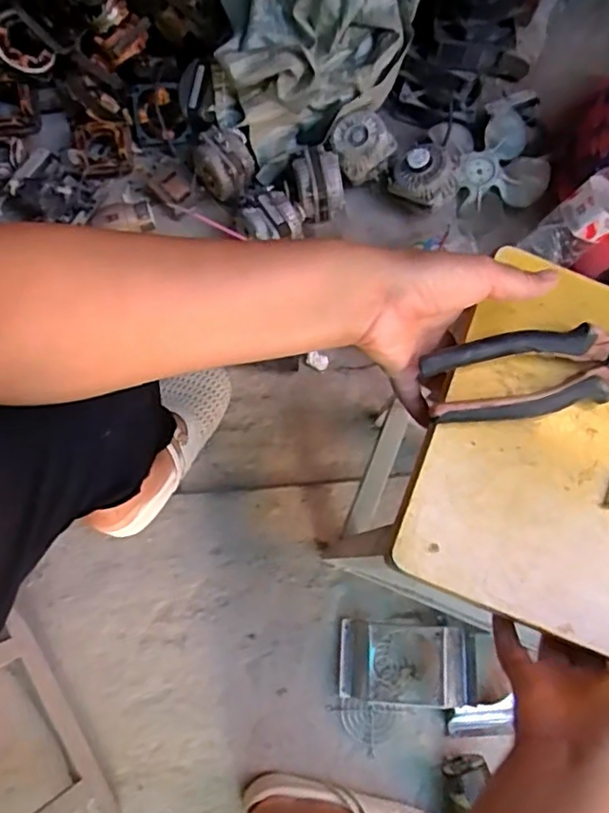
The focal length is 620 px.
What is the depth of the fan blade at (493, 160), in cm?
92.3
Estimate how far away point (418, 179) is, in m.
0.856
